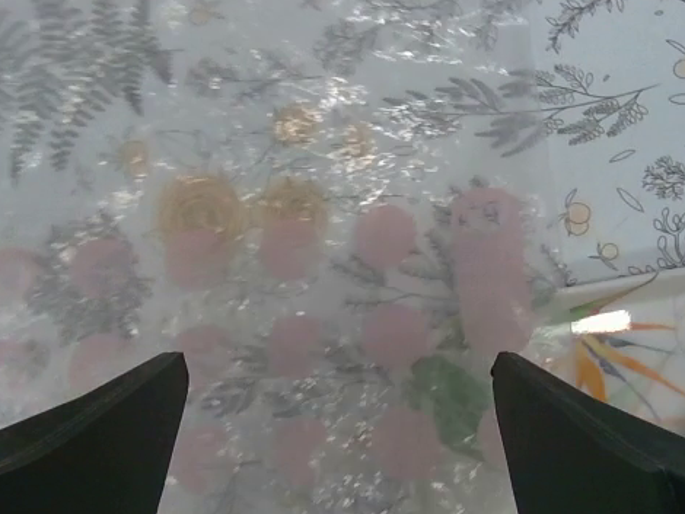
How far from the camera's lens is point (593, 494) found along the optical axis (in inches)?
3.47

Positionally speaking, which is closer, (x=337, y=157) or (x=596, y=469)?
(x=596, y=469)

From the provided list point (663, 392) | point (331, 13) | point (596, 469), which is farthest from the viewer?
point (331, 13)

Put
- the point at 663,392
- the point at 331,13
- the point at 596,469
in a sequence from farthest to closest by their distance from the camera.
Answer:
the point at 331,13 → the point at 663,392 → the point at 596,469

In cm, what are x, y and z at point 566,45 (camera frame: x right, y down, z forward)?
(9.4, -8.8, 24.5)

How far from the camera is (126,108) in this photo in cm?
26.0

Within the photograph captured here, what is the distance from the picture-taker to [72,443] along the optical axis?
0.087 meters

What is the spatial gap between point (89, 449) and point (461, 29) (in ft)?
0.730

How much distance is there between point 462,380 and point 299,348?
7.0 cm

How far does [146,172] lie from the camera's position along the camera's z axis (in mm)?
258

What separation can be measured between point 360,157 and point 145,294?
113 mm

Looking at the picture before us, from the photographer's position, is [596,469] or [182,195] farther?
[182,195]

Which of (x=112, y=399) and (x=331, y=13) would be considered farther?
(x=331, y=13)

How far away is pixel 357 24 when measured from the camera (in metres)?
0.253

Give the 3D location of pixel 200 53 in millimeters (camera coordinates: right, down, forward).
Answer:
(-63, -90, 259)

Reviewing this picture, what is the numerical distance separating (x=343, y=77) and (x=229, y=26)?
56mm

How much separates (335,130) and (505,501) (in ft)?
0.564

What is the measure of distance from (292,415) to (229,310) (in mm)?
53

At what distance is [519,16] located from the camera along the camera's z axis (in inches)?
9.73

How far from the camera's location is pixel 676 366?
0.745 feet

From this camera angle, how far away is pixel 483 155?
0.803ft

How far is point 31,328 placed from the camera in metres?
0.258

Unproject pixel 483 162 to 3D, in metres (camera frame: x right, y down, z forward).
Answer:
(0.059, -0.040, 0.245)
